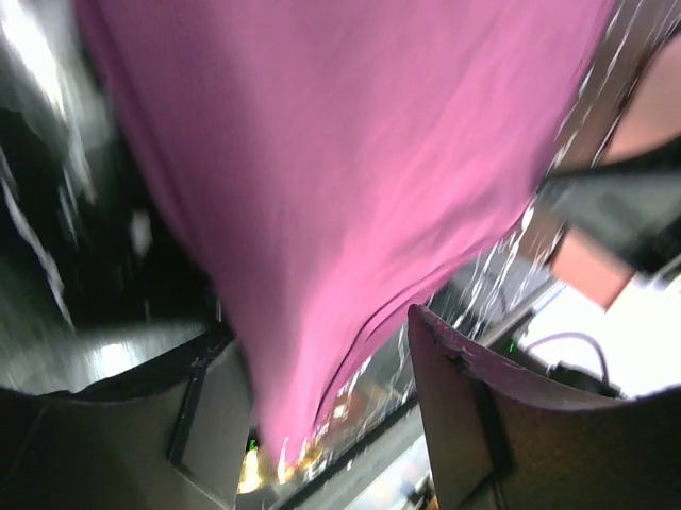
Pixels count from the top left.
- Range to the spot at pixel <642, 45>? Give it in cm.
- around 29.7 cm
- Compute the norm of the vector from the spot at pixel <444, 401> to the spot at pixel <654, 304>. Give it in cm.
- around 76.6 cm
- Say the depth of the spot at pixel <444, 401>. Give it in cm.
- around 10.1 cm
